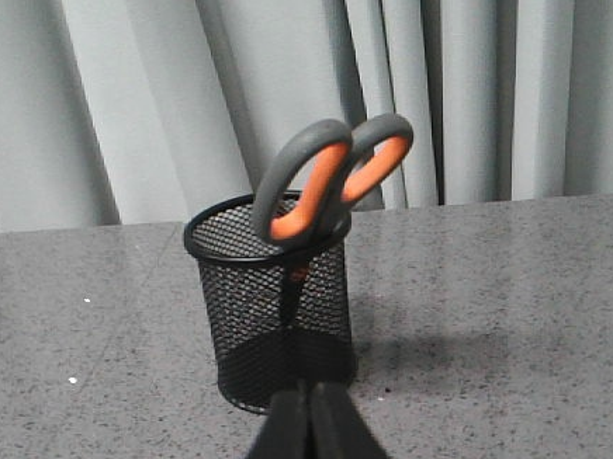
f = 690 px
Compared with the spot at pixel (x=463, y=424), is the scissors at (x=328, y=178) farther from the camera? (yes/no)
no
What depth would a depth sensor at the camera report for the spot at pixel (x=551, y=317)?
The spot at pixel (x=551, y=317) has a depth from the camera of 42.3 cm.
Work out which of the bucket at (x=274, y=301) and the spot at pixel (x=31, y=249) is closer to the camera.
The bucket at (x=274, y=301) and the spot at pixel (x=31, y=249) differ in depth, and the closer of them is the bucket at (x=274, y=301).
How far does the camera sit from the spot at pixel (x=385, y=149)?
Along the camera's viewing axis, the spot at pixel (x=385, y=149) is 31.0 cm out.
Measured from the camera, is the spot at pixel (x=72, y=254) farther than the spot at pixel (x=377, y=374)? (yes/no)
yes
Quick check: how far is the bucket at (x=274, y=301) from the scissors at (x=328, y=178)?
Measured in 3D, the distance from the bucket at (x=274, y=301) to the scissors at (x=328, y=178) is 7.5 cm.
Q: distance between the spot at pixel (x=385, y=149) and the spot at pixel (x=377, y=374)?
The vector from the spot at pixel (x=385, y=149) to the spot at pixel (x=377, y=374) has a length of 14.3 cm.
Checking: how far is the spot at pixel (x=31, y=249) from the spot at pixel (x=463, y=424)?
A straight line from the spot at pixel (x=31, y=249) to the spot at pixel (x=463, y=424) would be 41.2 cm long.
